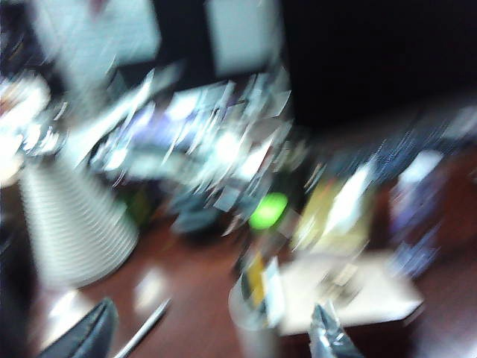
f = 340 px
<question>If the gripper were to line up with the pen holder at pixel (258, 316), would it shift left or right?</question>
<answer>right</answer>
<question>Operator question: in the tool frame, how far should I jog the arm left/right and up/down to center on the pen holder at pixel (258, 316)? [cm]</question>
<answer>right 2.3 cm; down 26.1 cm</answer>
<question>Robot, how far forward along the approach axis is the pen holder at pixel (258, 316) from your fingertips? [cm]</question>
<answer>19.0 cm</answer>
